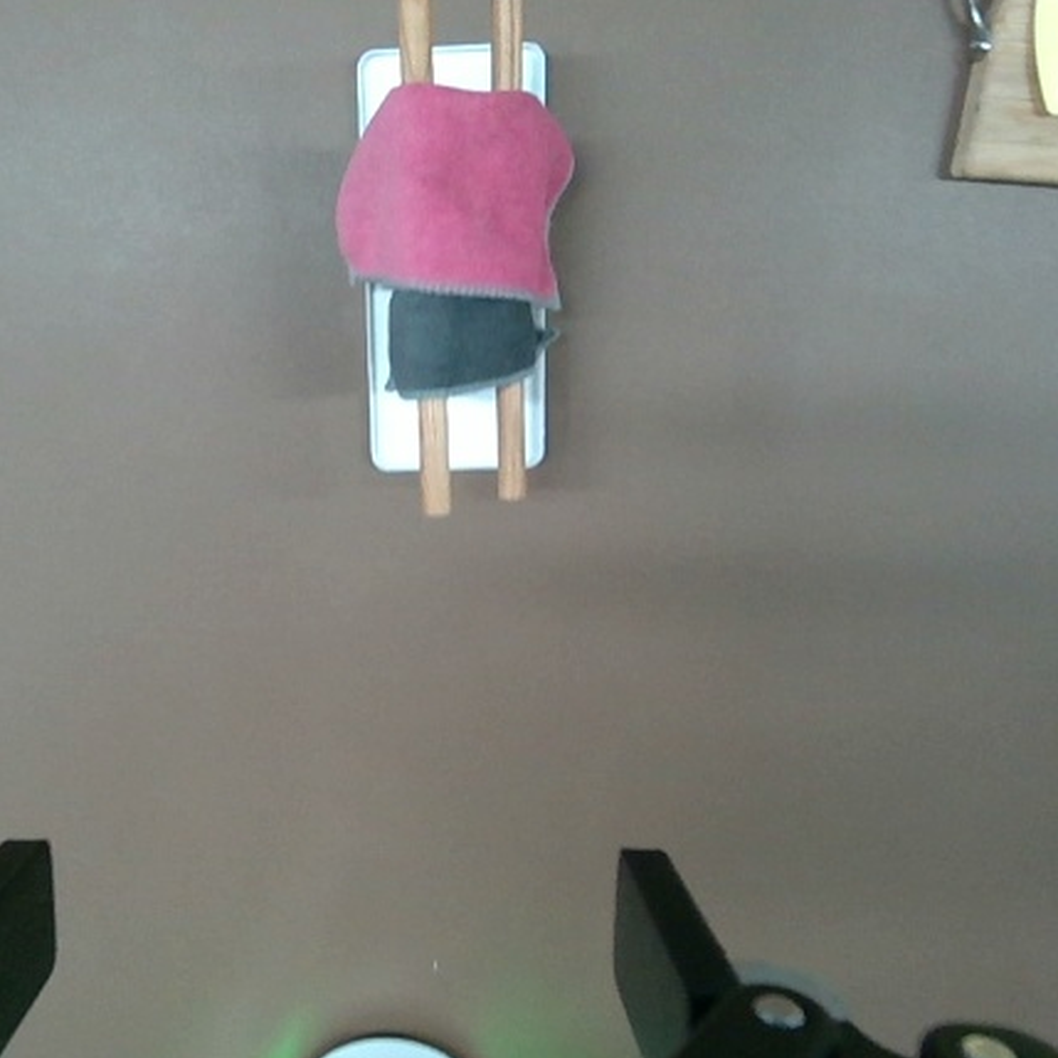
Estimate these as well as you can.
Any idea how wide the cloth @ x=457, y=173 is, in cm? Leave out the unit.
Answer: 10.7
